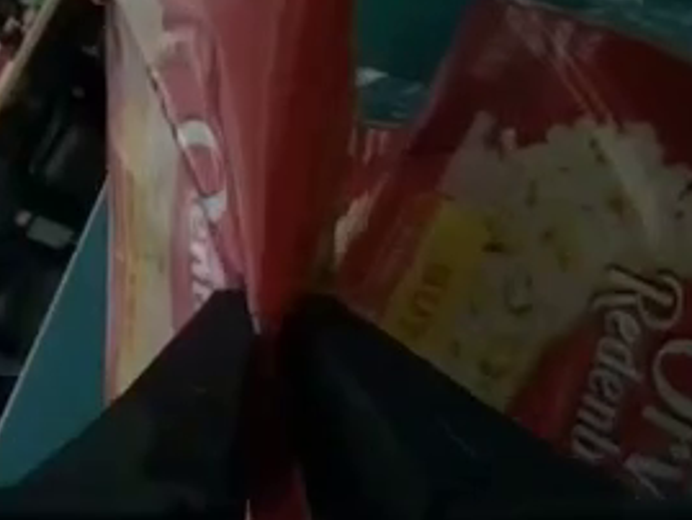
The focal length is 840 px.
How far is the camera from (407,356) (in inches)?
3.38

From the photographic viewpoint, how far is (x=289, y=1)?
0.312ft

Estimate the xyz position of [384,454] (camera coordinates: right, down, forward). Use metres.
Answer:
(0.003, 0.016, 0.072)

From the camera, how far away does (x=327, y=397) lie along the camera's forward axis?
8.6 cm

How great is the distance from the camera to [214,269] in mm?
107

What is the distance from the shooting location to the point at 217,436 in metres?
0.07

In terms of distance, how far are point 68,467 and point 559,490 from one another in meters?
0.04

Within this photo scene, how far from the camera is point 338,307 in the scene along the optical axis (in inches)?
3.94

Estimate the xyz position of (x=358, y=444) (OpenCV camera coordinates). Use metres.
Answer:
(0.001, 0.017, 0.079)

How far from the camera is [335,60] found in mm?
98

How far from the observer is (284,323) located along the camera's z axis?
99 millimetres

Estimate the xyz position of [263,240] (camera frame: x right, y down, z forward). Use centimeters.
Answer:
(-1.0, -0.2, 9.8)

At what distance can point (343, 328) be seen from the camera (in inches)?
3.67
